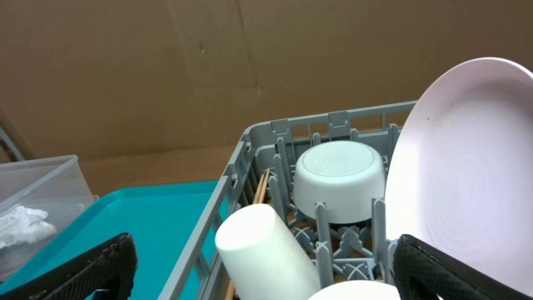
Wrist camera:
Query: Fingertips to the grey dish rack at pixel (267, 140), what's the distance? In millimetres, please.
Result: approximately 375 mm
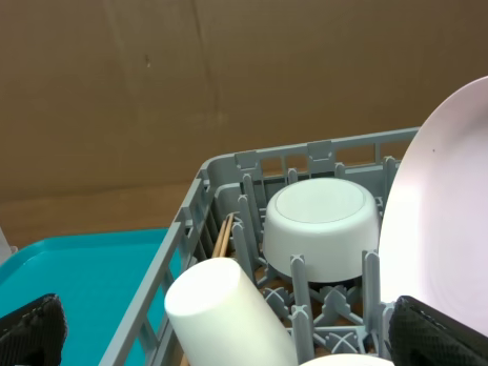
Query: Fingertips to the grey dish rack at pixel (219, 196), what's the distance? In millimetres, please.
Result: approximately 366 mm
